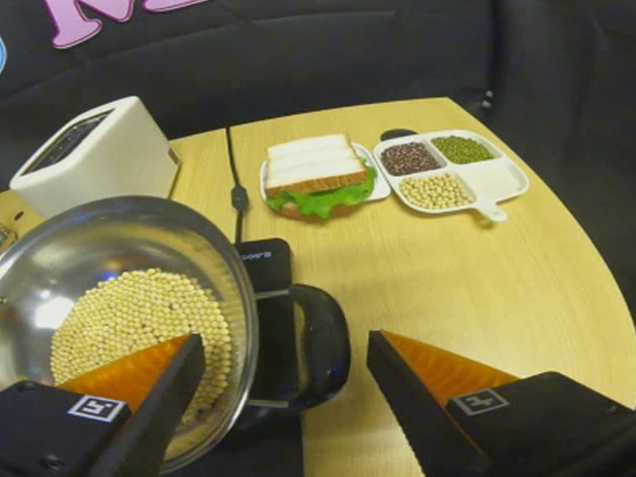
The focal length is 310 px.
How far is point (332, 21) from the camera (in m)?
0.422
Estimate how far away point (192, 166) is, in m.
0.417
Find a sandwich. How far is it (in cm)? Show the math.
Location: (318, 173)
Endpoints: (264, 185), (374, 169)
Apparent size = √((374 − 264)² + (185 − 169)²) = 111 px
Actual size ≈ 9.9 cm
Depth = focal length × actual size / apparent size = 310 × 9.9 / 111 = 27.6 cm
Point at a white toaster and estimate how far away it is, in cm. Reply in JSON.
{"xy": [108, 157], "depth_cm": 26.9}
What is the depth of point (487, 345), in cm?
16.1
